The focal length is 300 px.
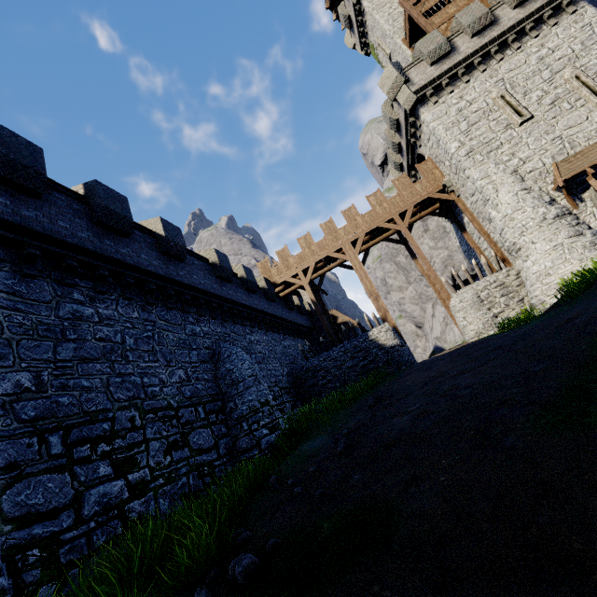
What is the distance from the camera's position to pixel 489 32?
1769cm

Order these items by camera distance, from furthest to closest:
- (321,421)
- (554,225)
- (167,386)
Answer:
(554,225) → (321,421) → (167,386)

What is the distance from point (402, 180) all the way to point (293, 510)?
71.3 ft

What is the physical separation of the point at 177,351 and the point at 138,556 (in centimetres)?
714

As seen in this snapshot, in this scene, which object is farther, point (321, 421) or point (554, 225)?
point (554, 225)

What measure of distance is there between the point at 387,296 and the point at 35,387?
78760 millimetres

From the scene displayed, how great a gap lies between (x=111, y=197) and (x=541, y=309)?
2038cm

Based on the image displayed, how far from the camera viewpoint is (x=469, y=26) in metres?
17.7

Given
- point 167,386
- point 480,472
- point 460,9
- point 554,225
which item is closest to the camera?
point 480,472

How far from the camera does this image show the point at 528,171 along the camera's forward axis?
52.0 feet

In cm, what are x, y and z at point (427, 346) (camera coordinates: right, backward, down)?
(2574, -5947, 957)

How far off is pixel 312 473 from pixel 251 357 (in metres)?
10.8

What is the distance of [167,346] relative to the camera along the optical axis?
37.4 ft

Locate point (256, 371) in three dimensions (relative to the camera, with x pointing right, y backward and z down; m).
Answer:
(-1.91, -13.71, 3.36)

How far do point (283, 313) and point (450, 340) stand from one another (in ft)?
109

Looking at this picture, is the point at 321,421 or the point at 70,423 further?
the point at 321,421

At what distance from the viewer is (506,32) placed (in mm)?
17359

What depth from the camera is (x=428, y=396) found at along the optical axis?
26.5 ft

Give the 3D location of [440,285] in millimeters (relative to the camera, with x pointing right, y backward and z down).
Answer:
(9144, -19188, -809)

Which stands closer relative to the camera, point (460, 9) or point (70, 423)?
point (70, 423)

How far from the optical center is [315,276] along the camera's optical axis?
25.4 metres

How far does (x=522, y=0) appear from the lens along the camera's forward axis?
1711 cm

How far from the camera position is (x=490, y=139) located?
16.9m
